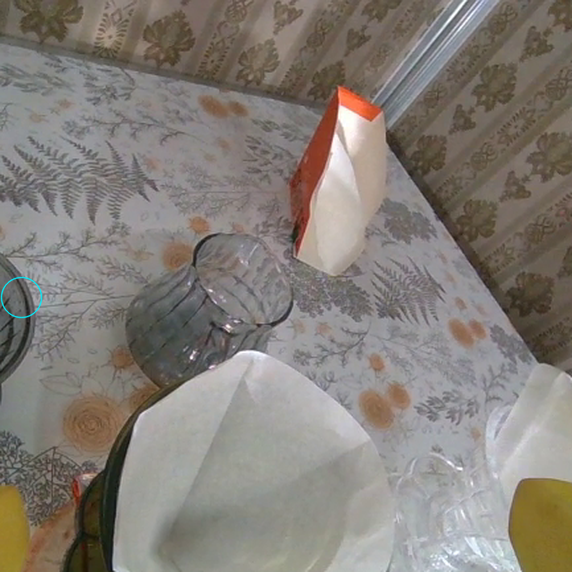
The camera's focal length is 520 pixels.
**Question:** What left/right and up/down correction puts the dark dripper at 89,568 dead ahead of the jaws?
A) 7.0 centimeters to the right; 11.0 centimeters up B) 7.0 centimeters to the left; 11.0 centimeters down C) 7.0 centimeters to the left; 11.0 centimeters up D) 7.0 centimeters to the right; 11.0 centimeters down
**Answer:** B

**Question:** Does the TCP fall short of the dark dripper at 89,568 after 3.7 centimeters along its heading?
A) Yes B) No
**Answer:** A

